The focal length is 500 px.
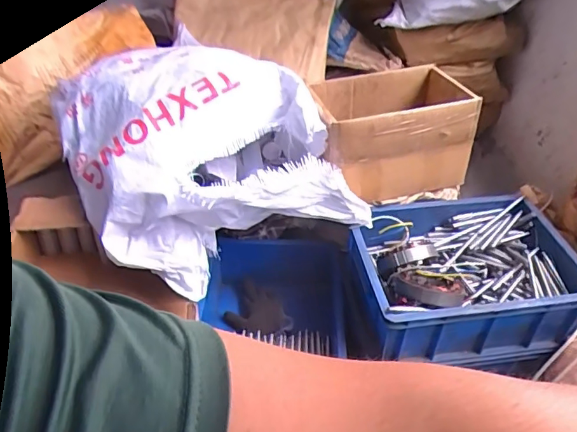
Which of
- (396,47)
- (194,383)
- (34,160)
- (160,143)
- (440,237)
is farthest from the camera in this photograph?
(396,47)

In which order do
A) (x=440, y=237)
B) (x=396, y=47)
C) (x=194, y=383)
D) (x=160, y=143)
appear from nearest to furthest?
1. (x=194, y=383)
2. (x=160, y=143)
3. (x=440, y=237)
4. (x=396, y=47)

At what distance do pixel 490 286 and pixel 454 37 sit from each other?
0.851 metres

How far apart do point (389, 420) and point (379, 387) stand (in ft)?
0.055

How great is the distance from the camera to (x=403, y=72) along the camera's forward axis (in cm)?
107.6

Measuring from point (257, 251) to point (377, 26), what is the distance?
827 millimetres

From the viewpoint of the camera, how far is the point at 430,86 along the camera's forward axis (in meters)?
1.112

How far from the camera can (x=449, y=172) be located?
106.9cm

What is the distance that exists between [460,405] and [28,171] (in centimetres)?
155.0

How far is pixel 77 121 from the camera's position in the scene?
1076 millimetres

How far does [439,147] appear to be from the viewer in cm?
102.1

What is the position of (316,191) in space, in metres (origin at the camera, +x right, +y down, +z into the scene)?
(0.052, -0.045, 0.919)

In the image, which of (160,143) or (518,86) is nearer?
(160,143)

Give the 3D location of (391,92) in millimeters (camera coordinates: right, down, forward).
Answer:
(230, -276, 1115)

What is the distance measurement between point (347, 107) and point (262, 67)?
0.855ft

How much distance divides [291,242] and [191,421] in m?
0.980

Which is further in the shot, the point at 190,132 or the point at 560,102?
the point at 560,102

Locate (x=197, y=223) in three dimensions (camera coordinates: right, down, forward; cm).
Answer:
(-17.3, 1.4, 95.4)

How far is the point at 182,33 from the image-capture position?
5.187 ft

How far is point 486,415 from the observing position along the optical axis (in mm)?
194

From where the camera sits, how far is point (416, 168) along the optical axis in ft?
3.392

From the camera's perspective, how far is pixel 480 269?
101.7cm
